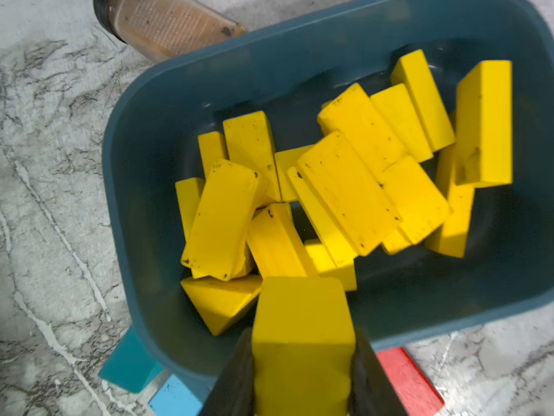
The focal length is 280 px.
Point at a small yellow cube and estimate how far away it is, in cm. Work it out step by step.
Pixel: (303, 329)
Edge pixels: (252, 349), (354, 349)
Apparent size = 354 - 252 = 102 px
True size ~ 2.7 cm
Depth = focal length * true size / apparent size = 280 * 2.7 / 102 = 7.4 cm
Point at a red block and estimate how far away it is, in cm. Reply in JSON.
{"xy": [418, 396], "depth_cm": 17.3}
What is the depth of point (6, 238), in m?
0.211
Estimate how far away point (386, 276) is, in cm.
18.8
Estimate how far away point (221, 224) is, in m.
0.144
